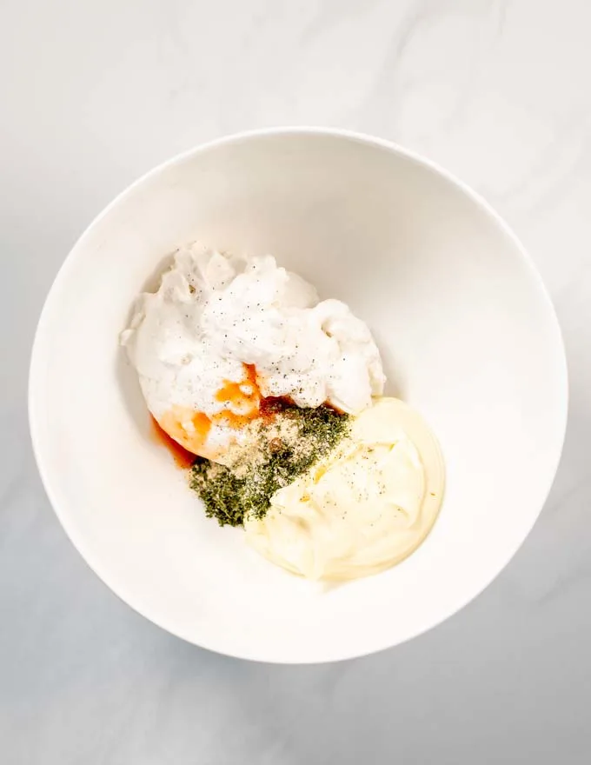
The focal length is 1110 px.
distance the pale yellow dollop located at [357, 499] to the green herb pile located at [268, 462] ... 4.2 cm
the creamy white dollop located at [244, 348] depth from viewpoint ... 46.1 cm
lens-to-spot at pixel [351, 342] distance ... 48.6 cm
